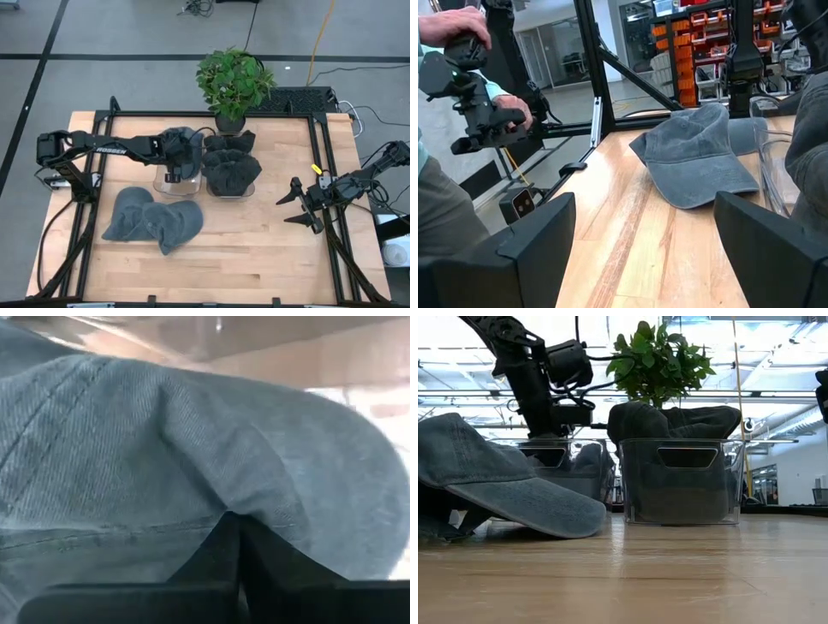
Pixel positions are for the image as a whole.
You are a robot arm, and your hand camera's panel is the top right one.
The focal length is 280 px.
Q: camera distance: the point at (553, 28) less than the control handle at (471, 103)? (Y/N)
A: N
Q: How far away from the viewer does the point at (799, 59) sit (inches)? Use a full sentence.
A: The point at (799, 59) lies at roughly 83.0 inches from the camera.
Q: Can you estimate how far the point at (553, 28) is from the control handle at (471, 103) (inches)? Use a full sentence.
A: Taking depth into account, the control handle at (471, 103) and the point at (553, 28) are 180.5 inches apart.
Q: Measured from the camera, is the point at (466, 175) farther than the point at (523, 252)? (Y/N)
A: Y
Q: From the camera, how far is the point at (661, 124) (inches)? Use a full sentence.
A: From where the picture was taken, the point at (661, 124) is about 19.0 inches away.
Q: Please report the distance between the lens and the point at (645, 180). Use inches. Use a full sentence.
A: From where the picture was taken, the point at (645, 180) is about 20.1 inches away.
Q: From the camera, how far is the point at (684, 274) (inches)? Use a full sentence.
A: From the viewpoint of this photo, the point at (684, 274) is 11.7 inches away.
